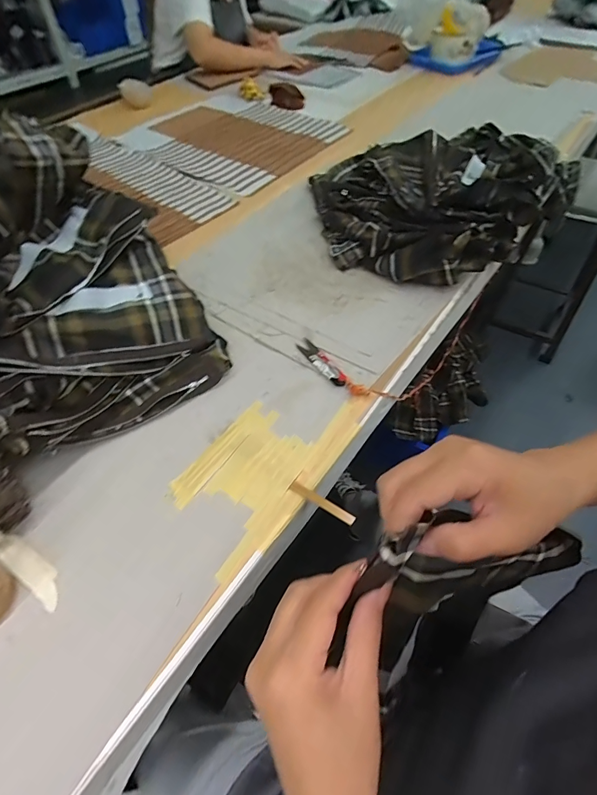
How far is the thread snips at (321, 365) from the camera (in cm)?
57.9
